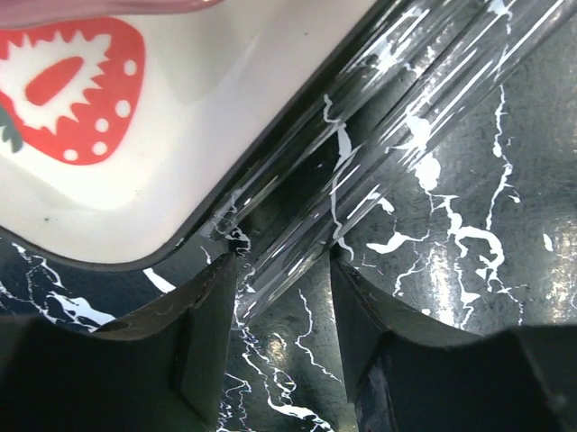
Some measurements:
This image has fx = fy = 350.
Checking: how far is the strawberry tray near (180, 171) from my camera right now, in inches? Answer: roughly 4.7 inches
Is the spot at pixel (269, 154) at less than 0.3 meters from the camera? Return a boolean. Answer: true
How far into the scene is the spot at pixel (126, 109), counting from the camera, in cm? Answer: roughly 11.3 centimeters
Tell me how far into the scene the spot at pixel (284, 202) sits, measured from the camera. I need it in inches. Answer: roughly 5.4 inches
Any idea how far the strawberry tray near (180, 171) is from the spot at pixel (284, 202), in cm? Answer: roughly 4.0 centimeters
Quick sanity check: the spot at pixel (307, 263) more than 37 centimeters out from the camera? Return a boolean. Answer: false
